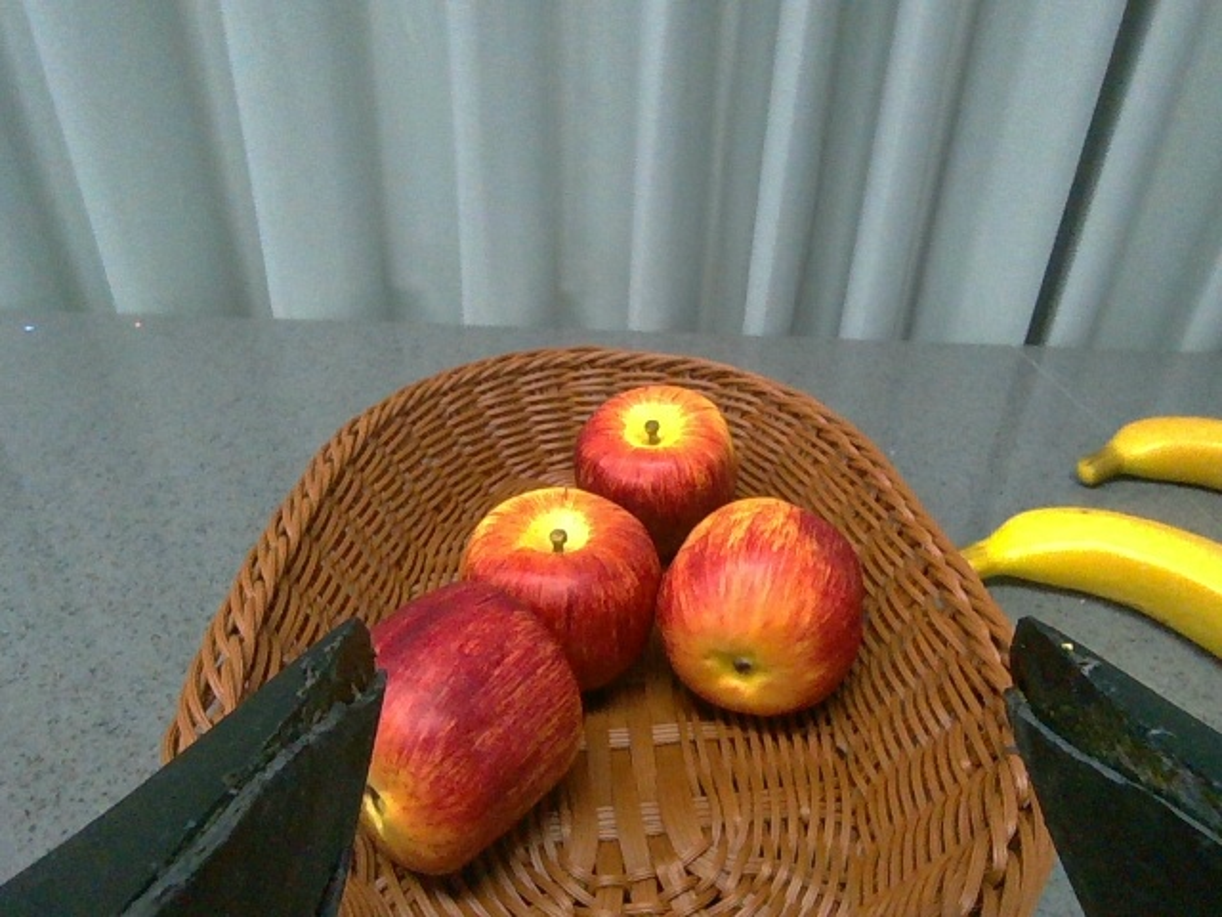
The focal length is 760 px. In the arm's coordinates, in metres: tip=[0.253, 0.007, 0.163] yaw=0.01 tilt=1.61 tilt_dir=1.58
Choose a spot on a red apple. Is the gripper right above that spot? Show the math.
Red apple: pixel (562, 549)
Spot straight below the gripper: below the image
Error right in the image ≈ -0.022 m
Error up in the image ≈ 0.134 m
Image right, in the arm's axes = (cos(yaw), sin(yaw)) = (cos(0.01), sin(0.01)) = (1.000, 0.010)
Image up, in the arm's axes = (-sin(yaw), cos(yaw)) = (-0.010, 1.000)
Move = error right × image right + error up × image up = -0.022 × (1.000, 0.010) + 0.134 × (-0.010, 1.000) = (-0.023, 0.134) m
New position = tip + move = (0.253, 0.007) + (-0.023, 0.134) = (0.230, 0.141) m
Distance to move = √((-0.023)² + 0.134²) = 0.136 m
Lined up (within 0.02 m)? 0.136 ≥ 0.02, so no
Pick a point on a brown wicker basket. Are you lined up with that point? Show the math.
Brown wicker basket: pixel (884, 801)
Spot straight below the gripper: below the image
Error right in the image ≈ 0.078 m
Error up in the image ≈ 0.073 m
Image right, in the arm's axes = (cos(yaw), sin(yaw)) = (cos(0.01), sin(0.01)) = (1.000, 0.010)
Image up, in the arm's axes = (-sin(yaw), cos(yaw)) = (-0.010, 1.000)
Move = error right × image right + error up × image up = 0.078 × (1.000, 0.010) + 0.073 × (-0.010, 1.000) = (0.077, 0.074) m
New position = tip + move = (0.253, 0.007) + (0.077, 0.074) = (0.330, 0.081) m
Distance to move = √(0.077² + 0.074²) = 0.107 m
Lined up (within 0.02 m)? 0.107 ≥ 0.02, so no
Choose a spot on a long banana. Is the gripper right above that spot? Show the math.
Long banana: pixel (1156, 568)
Spot straight below the gripper: below the image
Error right in the image ≈ 0.230 m
Error up in the image ≈ 0.187 m
Image right, in the arm's axes = (cos(yaw), sin(yaw)) = (cos(0.01), sin(0.01)) = (1.000, 0.010)
Image up, in the arm's axes = (-sin(yaw), cos(yaw)) = (-0.010, 1.000)
Move = error right × image right + error up × image up = 0.230 × (1.000, 0.010) + 0.187 × (-0.010, 1.000) = (0.228, 0.189) m
New position = tip + move = (0.253, 0.007) + (0.228, 0.189) = (0.481, 0.196) m
Distance to move = √(0.228² + 0.189²) = 0.296 m
Lined up (within 0.02 m)? 0.296 ≥ 0.02, so no
